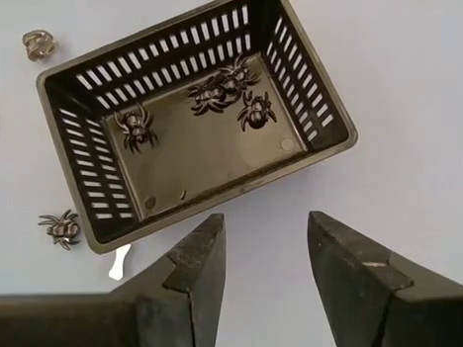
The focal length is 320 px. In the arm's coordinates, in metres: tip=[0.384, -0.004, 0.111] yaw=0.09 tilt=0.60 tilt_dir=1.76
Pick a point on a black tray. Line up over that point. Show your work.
Black tray: pixel (212, 152)
Spot straight below the gripper: (260, 243)
Offset right in the image: about -0.032 m
Offset up in the image: about 0.063 m
Image right, in the arm's axes = (cos(yaw), sin(yaw)) = (cos(0.09), sin(0.09)) = (0.996, 0.090)
Image up, in the arm's axes = (-sin(yaw), cos(yaw)) = (-0.090, 0.996)
Move = offset right * image right + offset up * image up = -0.032 * (0.996, 0.090) + 0.063 * (-0.090, 0.996) = (-0.038, 0.060) m
New position = tip + move = (0.384, -0.004) + (-0.038, 0.060) = (0.346, 0.056) m
Distance to move = sqrt((-0.038)^2 + 0.060^2) = 0.071 m
Lined up to begin with (within 0.02 m)? 0.071 >= 0.02, so no
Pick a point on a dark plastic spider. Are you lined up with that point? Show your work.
Dark plastic spider: pixel (256, 113)
Spot straight below the gripper: (260, 243)
Offset right in the image: about -0.001 m
Offset up in the image: about 0.089 m
Image right, in the arm's axes = (cos(yaw), sin(yaw)) = (cos(0.09), sin(0.09)) = (0.996, 0.090)
Image up, in the arm's axes = (-sin(yaw), cos(yaw)) = (-0.090, 0.996)
Move = offset right * image right + offset up * image up = -0.001 * (0.996, 0.090) + 0.089 * (-0.090, 0.996) = (-0.009, 0.089) m
New position = tip + move = (0.384, -0.004) + (-0.009, 0.089) = (0.375, 0.085) m
Distance to move = sqrt((-0.009)^2 + 0.089^2) = 0.089 m
Lined up (within 0.02 m)? 0.089 >= 0.02, so no
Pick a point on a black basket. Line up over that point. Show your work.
Black basket: pixel (146, 65)
Spot straight below the gripper: (260, 243)
Offset right in the image: about -0.072 m
Offset up in the image: about 0.112 m
Image right, in the arm's axes = (cos(yaw), sin(yaw)) = (cos(0.09), sin(0.09)) = (0.996, 0.090)
Image up, in the arm's axes = (-sin(yaw), cos(yaw)) = (-0.090, 0.996)
Move = offset right * image right + offset up * image up = -0.072 * (0.996, 0.090) + 0.112 * (-0.090, 0.996) = (-0.082, 0.105) m
New position = tip + move = (0.384, -0.004) + (-0.082, 0.105) = (0.302, 0.101) m
Distance to move = sqrt((-0.082)^2 + 0.105^2) = 0.133 m
Lined up to begin with (within 0.02 m)? 0.133 >= 0.02, so no
